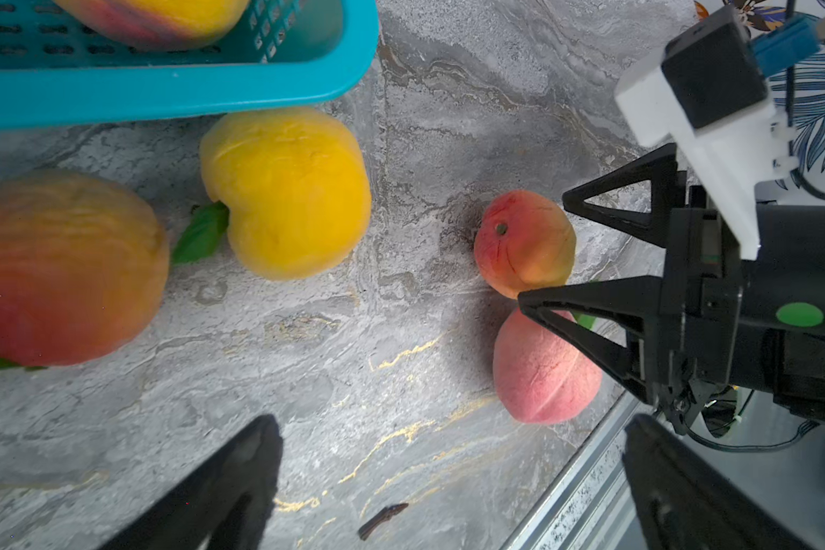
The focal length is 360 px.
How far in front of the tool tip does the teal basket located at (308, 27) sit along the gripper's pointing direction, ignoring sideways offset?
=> 112 mm
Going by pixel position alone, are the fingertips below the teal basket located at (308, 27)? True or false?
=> true
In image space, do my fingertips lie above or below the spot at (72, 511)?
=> above
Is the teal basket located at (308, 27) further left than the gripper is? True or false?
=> true
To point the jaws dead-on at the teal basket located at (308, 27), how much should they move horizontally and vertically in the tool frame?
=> left by 63 mm and up by 92 mm
